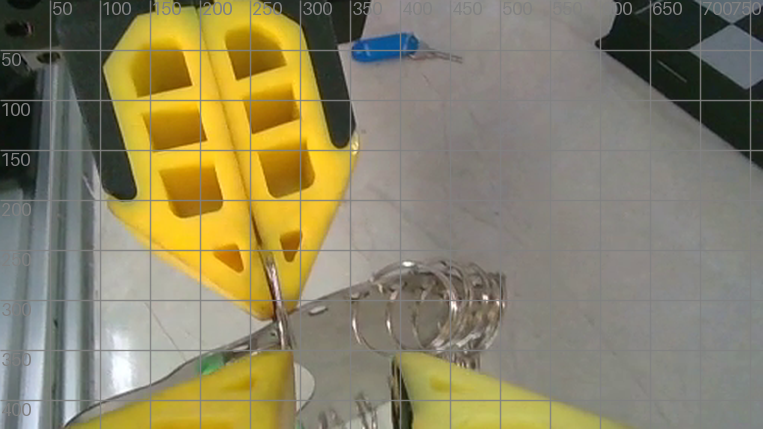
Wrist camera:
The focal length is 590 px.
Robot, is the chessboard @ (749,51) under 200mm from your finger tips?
No

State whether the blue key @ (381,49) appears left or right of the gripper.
right

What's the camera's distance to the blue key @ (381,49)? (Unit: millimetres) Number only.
418

